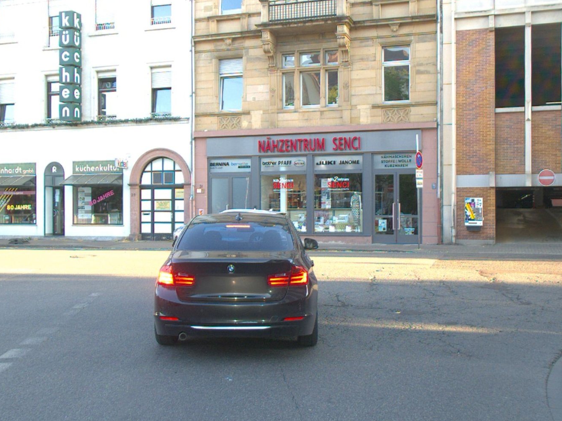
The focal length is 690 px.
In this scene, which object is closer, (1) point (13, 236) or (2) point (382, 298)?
(2) point (382, 298)

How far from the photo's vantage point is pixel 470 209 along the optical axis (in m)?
26.3

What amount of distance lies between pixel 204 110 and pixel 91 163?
6.12m

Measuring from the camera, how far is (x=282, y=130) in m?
28.9

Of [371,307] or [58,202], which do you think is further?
[58,202]

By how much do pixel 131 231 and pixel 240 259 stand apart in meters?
25.3

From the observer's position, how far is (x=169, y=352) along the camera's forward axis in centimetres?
699

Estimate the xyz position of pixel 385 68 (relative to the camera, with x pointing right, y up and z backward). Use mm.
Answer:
(4242, 5525, -27938)

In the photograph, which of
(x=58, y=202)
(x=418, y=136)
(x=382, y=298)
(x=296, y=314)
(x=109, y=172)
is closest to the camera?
(x=296, y=314)

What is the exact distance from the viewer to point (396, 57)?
30.4m

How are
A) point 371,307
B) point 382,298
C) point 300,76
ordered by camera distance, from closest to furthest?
1. point 371,307
2. point 382,298
3. point 300,76

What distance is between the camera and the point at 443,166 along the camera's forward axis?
27.0m

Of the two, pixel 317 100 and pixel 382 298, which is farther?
pixel 317 100

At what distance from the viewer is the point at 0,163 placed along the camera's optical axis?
110 feet

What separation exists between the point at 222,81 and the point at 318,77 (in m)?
6.16

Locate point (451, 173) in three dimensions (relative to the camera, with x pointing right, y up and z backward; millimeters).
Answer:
(6692, 1382, -26820)

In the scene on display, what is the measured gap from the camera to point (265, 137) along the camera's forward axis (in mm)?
29192

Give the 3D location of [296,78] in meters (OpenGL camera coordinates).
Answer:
(0.65, 5.32, -28.91)

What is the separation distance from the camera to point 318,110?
2856 cm

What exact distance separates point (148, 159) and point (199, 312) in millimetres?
25088

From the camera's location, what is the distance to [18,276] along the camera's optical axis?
1566 cm

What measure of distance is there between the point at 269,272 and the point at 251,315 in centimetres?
44

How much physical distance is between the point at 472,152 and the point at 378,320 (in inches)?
743
